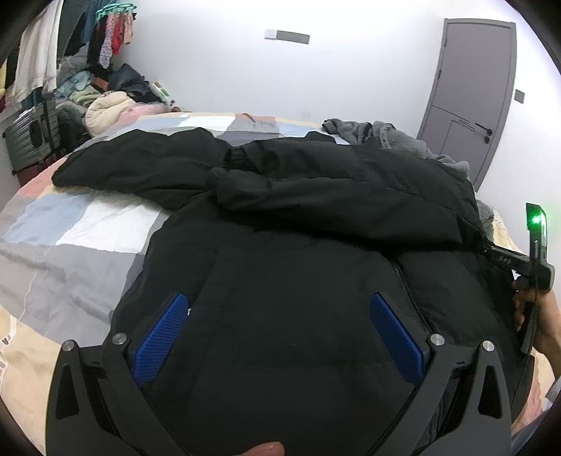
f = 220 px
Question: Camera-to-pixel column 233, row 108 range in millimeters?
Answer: 1533 mm.

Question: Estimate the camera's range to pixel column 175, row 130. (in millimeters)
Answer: 580 mm.

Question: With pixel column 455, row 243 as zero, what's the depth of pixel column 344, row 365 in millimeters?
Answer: -106 mm.

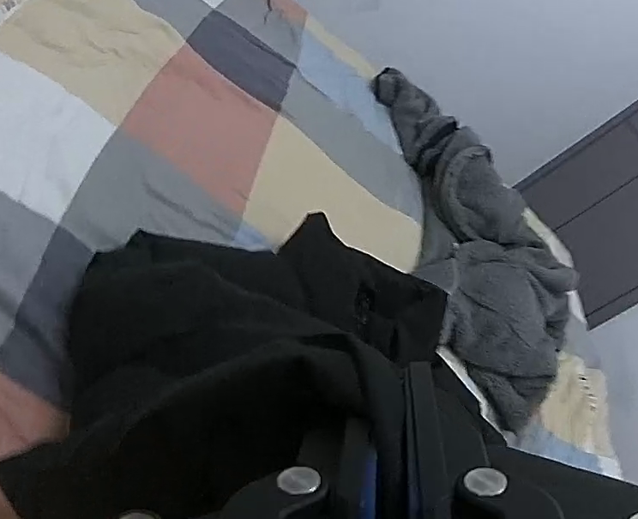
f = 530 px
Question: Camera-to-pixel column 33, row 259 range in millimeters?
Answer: 387 mm.

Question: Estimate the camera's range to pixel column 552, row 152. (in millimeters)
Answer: 2232 mm.

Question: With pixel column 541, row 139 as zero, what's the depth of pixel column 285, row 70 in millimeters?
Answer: -1345 mm.

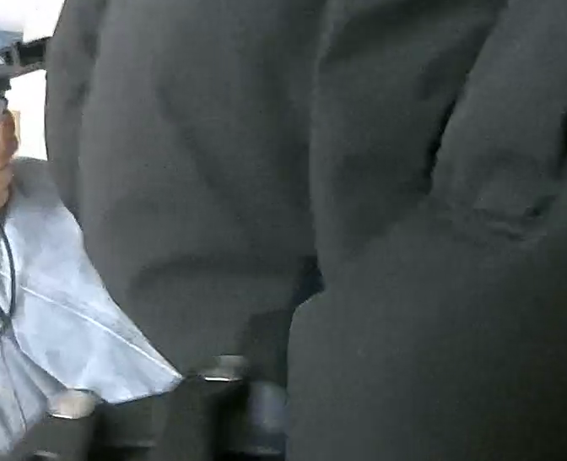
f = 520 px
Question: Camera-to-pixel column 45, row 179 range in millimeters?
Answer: 412 mm.

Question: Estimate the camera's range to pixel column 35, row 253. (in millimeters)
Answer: 382 mm.

